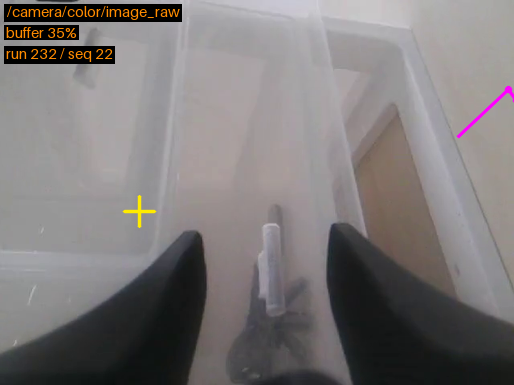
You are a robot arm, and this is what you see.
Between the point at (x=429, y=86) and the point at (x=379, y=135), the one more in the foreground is the point at (x=429, y=86).
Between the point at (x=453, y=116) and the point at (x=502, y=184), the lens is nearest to the point at (x=502, y=184).
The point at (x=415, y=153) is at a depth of 235 millimetres.
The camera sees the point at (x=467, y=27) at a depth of 205 millimetres.
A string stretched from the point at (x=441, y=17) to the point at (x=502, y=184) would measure 108 millimetres.
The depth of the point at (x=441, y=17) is 226 millimetres.
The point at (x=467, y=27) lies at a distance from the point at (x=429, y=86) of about 36 millimetres.
